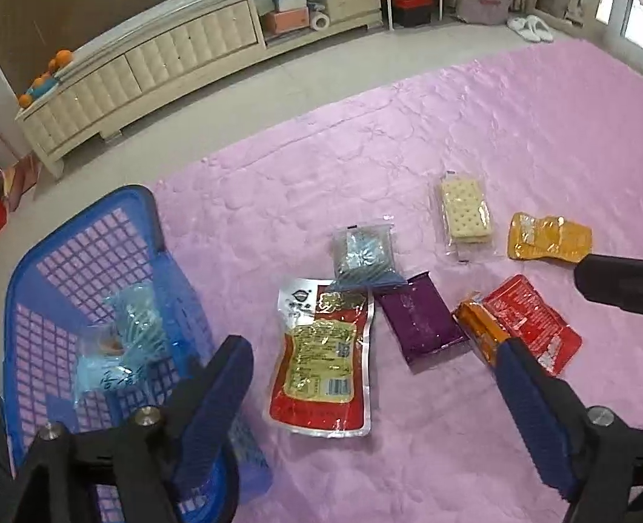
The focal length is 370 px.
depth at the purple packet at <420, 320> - 29.5 centimetres
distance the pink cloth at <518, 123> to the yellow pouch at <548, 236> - 18.7 centimetres
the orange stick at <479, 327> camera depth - 27.0 centimetres
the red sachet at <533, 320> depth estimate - 27.2 centimetres
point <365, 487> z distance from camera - 23.7 centimetres
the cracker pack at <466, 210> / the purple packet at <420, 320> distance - 12.0 centimetres
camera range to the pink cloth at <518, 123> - 40.7 centimetres
